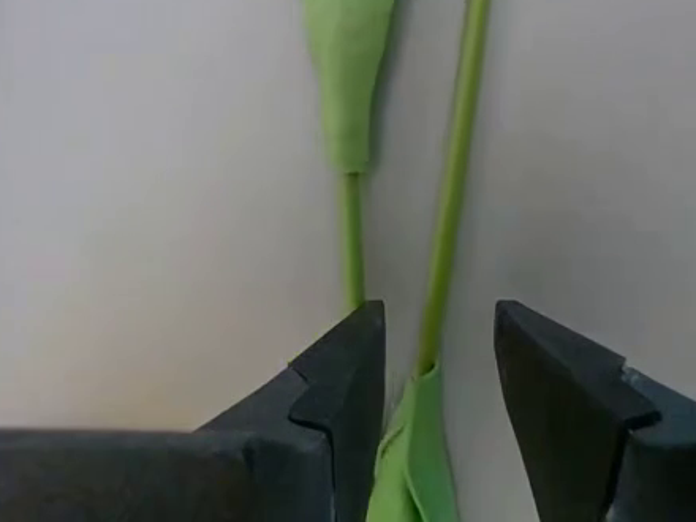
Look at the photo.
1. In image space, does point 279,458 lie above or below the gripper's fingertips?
Below.
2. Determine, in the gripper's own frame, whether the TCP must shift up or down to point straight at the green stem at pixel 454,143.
Up.
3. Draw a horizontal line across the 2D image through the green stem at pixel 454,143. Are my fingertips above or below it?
Below.
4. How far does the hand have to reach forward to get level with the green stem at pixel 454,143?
About 0.014m.
